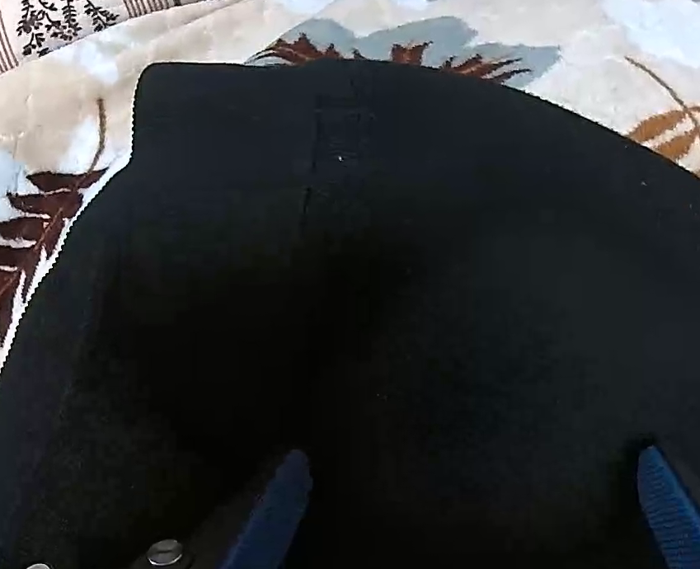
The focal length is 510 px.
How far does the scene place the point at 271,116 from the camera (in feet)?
0.443

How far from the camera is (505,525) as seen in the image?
0.313ft

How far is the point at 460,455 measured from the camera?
103 millimetres

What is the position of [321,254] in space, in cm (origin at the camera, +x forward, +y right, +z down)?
(12.2, -0.7, -0.7)

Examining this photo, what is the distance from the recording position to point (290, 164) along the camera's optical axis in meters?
0.129

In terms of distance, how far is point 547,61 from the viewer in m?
0.205

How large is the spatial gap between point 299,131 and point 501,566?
11.5cm

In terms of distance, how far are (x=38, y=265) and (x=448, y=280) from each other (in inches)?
6.44

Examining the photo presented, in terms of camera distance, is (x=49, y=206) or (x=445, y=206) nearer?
(x=445, y=206)

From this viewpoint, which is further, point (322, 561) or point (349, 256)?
point (349, 256)

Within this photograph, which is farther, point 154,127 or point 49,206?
point 49,206

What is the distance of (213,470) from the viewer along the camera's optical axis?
0.106 metres

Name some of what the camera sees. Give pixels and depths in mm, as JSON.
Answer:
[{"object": "leaf-print blanket", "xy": [674, 24], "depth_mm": 233}]

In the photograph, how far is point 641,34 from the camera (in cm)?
22.5

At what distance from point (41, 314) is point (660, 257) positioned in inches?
6.21

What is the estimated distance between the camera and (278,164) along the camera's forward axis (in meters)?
0.129

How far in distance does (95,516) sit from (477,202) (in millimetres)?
115

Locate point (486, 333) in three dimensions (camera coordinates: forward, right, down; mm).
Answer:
(112, 30, 11)
